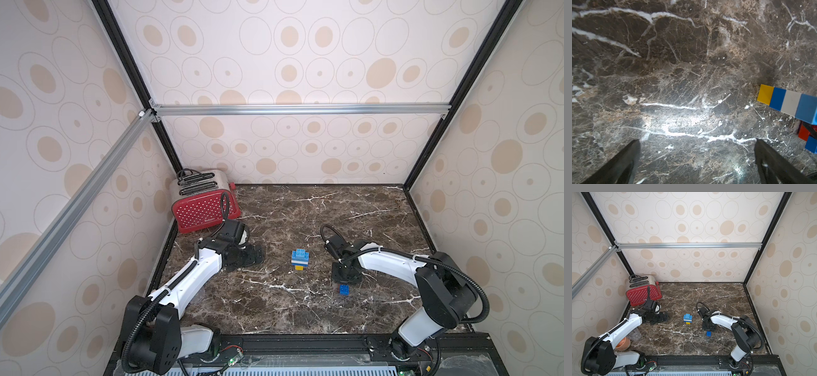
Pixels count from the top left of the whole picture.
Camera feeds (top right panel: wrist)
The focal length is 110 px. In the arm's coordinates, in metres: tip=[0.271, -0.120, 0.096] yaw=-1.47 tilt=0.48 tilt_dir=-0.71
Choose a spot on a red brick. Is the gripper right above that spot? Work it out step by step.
Red brick: at (804, 132)
Where the gripper would land: (676, 108)
Error right in the image ≈ 0.336 m
Error up in the image ≈ -0.105 m
Image right, in the arm's axes = (cos(yaw), sin(yaw)) = (cos(-1.47), sin(-1.47)) = (0.101, -0.995)
Image up, in the arm's axes = (-sin(yaw), cos(yaw)) = (0.995, 0.101)
Move = error right * image right + error up * image up = 0.336 * (0.101, -0.995) + (-0.105) * (0.995, 0.101) = (-0.071, -0.345) m
Goal = tip + move = (0.271, -0.120) + (-0.071, -0.345) = (0.200, -0.465) m
Length of the move = sqrt((-0.071)^2 + (-0.345)^2) = 0.352 m
Lined up (within 0.02 m)? 0.352 >= 0.02, so no
